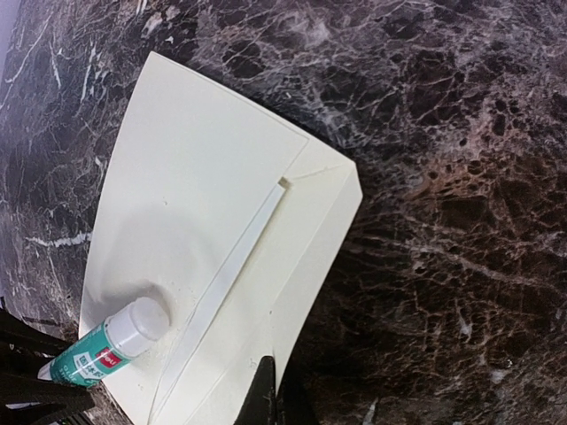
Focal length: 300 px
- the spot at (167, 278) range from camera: 5 in.
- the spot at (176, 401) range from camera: 5 in.
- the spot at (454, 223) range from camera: 3 in.
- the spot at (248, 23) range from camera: 4 in.
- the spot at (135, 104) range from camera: 5 in.
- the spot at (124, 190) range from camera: 5 in.
